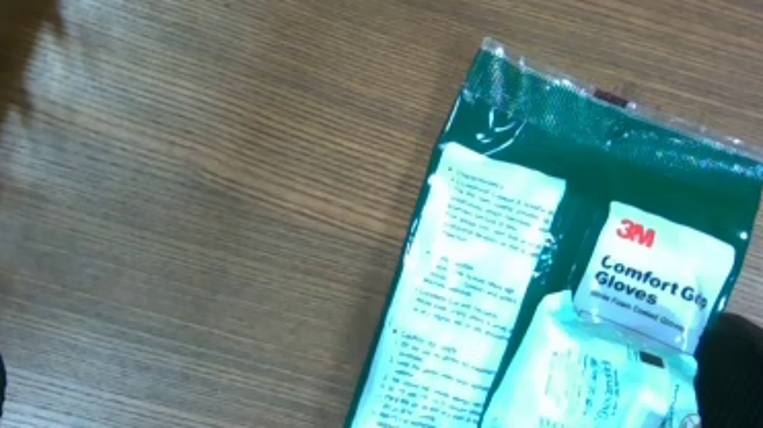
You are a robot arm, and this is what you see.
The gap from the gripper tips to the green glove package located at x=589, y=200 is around 203 mm.
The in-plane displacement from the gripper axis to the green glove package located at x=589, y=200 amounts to 97 mm to the right and 77 mm down.
